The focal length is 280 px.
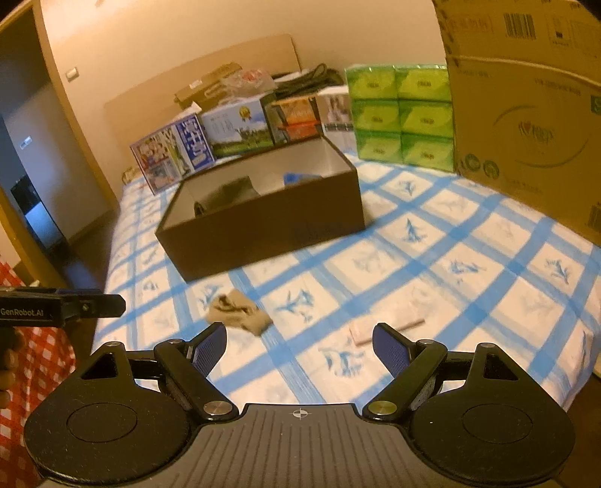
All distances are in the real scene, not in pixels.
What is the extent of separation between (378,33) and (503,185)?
1.095 metres

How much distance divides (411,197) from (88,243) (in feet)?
9.971

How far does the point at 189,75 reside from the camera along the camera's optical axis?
1.381 metres

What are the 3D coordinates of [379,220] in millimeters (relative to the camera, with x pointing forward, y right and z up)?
(484, 141, 68)

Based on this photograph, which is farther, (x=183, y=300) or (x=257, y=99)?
(x=257, y=99)

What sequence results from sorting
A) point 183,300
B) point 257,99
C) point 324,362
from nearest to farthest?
1. point 324,362
2. point 183,300
3. point 257,99

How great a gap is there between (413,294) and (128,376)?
1.145 ft

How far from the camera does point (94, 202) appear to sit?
7.809 feet

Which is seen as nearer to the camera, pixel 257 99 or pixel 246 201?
pixel 246 201

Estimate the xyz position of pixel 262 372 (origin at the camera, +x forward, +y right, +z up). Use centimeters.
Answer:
(32.0, -4.6, -13.8)

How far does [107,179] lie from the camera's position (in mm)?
1500

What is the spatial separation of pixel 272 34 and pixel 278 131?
4.048 ft

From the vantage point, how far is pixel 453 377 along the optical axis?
80mm

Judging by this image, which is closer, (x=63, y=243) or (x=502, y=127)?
(x=502, y=127)

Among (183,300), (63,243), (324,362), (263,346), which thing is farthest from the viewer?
(63,243)

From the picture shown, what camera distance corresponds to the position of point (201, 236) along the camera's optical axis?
0.434 m

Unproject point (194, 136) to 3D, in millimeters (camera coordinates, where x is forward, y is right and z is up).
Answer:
(941, -401, 468)

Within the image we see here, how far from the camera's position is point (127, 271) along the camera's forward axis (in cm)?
58.5

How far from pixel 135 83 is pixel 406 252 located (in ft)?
6.023

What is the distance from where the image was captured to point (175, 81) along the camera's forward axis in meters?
1.360

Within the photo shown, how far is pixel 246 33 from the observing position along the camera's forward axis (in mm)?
1425

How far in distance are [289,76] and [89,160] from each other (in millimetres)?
1396

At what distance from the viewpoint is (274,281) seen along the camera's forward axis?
1.434 ft
